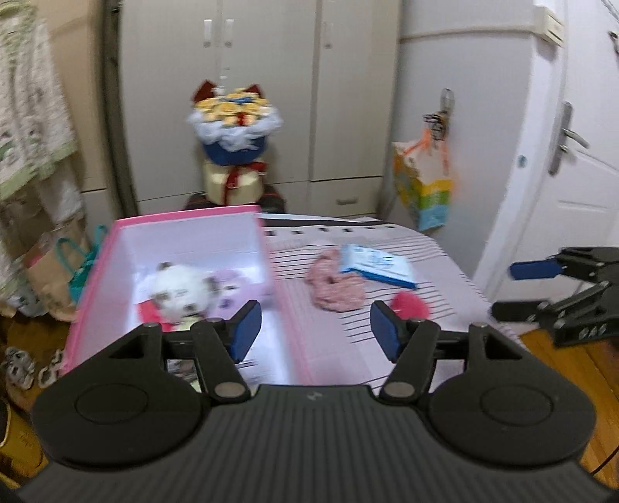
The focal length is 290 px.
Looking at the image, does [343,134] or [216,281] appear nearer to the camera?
[216,281]

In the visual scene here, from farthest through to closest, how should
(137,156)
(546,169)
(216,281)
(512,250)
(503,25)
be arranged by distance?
(137,156) > (512,250) > (546,169) > (503,25) > (216,281)

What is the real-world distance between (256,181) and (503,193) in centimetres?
72.9

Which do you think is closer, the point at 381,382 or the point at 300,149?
the point at 381,382

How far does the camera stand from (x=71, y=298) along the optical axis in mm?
802

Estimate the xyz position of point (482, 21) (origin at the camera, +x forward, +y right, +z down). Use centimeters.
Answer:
(54.8, 49.5, -63.1)

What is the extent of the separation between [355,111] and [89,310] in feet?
3.632

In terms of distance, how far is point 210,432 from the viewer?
0.045 meters

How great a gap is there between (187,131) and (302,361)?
0.955 m

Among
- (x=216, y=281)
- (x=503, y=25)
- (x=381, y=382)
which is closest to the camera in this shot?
(x=381, y=382)

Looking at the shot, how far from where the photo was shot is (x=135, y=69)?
0.717 meters

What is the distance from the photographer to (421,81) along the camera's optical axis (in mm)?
932

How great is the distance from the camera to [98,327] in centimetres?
23.3

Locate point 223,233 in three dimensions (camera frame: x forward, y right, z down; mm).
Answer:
(399, -128, -6)

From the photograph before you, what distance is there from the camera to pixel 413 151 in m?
0.861

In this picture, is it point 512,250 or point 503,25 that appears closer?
point 503,25

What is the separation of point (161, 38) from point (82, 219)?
2.794ft

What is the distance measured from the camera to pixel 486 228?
0.719m

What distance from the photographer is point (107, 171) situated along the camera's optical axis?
0.978m

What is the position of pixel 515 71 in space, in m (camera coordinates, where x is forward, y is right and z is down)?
(0.507, 0.519, -0.428)

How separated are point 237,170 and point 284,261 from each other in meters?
0.476

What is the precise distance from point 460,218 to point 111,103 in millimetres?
1287

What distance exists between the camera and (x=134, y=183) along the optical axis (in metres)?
0.928
